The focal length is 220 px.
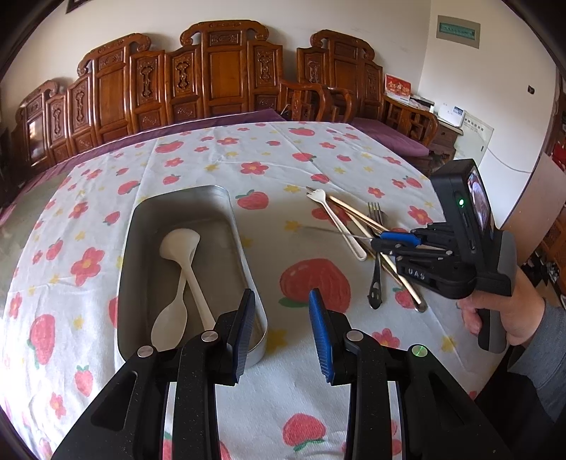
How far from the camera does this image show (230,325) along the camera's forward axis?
88mm

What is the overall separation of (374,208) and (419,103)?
5.699 feet

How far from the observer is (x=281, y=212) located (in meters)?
0.32

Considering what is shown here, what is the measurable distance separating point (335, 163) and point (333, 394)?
433 millimetres

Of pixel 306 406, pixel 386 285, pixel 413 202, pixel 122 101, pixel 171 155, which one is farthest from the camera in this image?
pixel 122 101

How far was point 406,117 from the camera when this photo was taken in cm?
112.0

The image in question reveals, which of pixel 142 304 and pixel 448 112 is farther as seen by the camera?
pixel 448 112

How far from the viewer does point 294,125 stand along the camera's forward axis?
0.63m

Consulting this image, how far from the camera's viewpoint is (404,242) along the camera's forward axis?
0.22m

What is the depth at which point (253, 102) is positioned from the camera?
3.606ft

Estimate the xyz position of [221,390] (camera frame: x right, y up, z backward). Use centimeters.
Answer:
(-5.2, -12.9, -15.0)

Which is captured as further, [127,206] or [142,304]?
[127,206]

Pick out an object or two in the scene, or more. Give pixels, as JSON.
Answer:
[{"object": "metal tray", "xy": [236, 245]}]

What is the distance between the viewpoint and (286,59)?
40.15 inches

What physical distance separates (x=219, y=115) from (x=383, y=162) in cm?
101.1

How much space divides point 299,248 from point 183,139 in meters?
0.48

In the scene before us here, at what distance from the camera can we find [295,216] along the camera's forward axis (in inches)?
12.36

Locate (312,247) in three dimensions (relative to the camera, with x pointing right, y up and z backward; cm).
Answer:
(3.8, -0.9, -27.4)
